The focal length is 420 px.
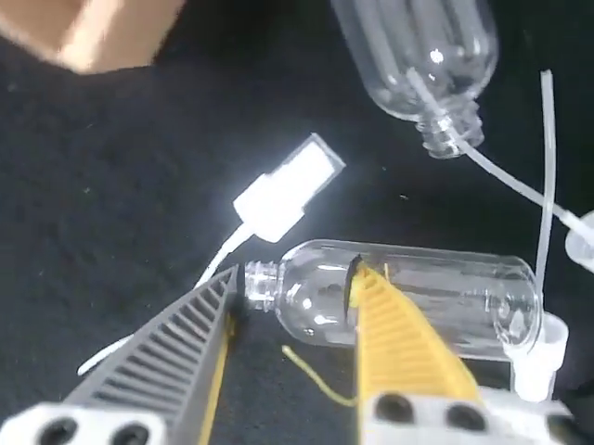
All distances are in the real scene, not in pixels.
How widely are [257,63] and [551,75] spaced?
0.371 ft

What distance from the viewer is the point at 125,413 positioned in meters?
0.074

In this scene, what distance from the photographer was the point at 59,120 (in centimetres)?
18.4

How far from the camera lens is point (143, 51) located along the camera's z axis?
0.515 feet

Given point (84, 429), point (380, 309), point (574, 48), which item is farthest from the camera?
point (574, 48)

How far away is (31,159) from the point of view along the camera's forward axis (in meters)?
0.192

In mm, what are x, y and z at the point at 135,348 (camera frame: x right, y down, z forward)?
(-33, 29, 94)

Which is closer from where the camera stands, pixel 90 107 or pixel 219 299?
pixel 219 299

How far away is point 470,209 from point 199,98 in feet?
0.406

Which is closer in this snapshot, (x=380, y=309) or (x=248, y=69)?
(x=380, y=309)

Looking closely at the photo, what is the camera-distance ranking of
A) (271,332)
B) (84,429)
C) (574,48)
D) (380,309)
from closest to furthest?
1. (84,429)
2. (380,309)
3. (574,48)
4. (271,332)

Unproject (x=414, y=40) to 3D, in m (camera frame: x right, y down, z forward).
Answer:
(0.042, -0.058, 0.137)

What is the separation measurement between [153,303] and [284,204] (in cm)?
8.8

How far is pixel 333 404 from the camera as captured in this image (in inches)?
8.78

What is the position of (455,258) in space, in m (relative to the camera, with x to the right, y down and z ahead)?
(0.061, 0.014, 0.152)

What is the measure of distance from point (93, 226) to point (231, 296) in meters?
0.109

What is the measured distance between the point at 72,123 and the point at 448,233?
0.171 m

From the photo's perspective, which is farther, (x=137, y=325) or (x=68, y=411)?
(x=137, y=325)

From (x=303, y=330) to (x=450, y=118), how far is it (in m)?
0.087

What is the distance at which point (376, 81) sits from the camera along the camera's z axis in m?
0.150

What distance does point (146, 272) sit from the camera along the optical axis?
0.673ft

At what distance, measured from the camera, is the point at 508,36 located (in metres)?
0.158

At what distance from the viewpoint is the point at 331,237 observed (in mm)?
190
